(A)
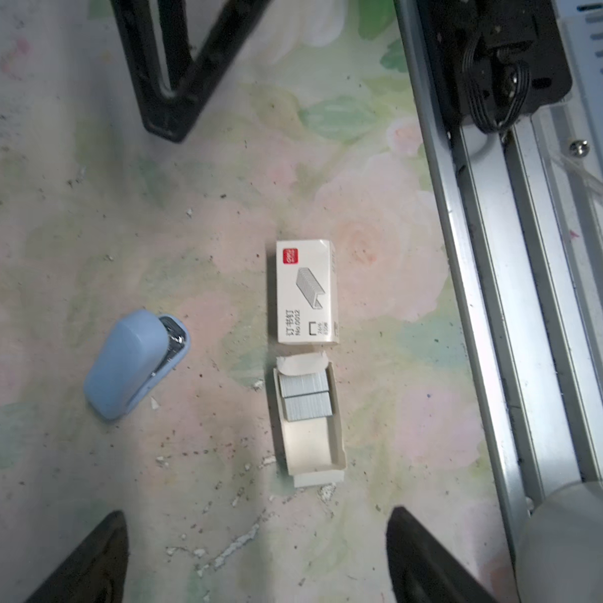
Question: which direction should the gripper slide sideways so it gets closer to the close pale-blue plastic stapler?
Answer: Left.

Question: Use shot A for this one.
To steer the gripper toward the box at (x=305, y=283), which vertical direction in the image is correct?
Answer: Up.

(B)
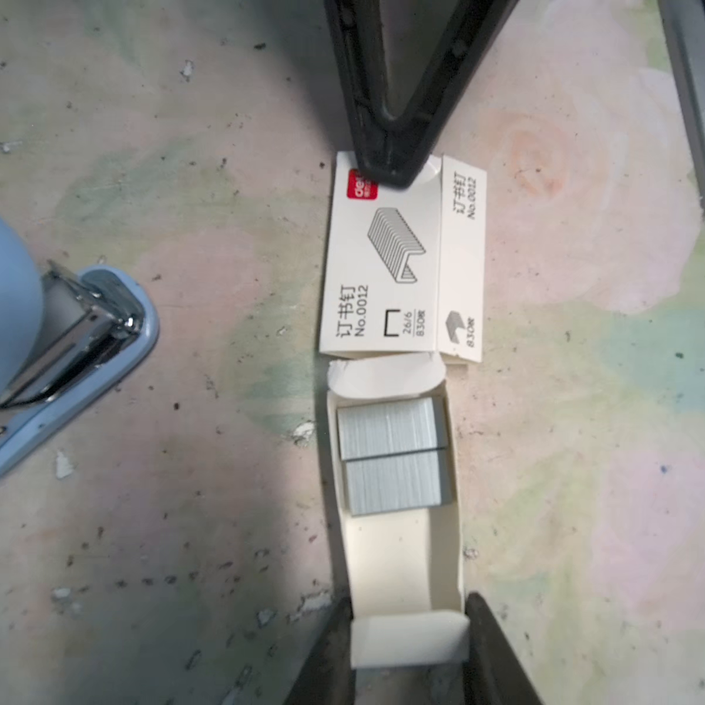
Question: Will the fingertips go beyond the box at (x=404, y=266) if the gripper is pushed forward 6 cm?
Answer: Yes.

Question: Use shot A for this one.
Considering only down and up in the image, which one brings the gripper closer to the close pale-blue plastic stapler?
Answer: Up.

